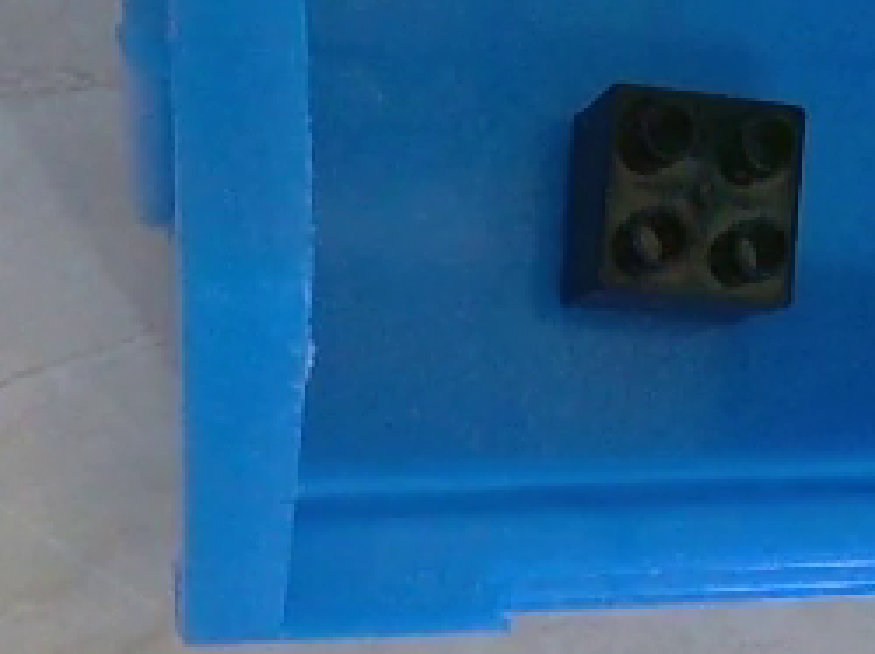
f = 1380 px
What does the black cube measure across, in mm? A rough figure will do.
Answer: 34 millimetres.
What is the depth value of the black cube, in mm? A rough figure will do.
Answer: 210 millimetres.
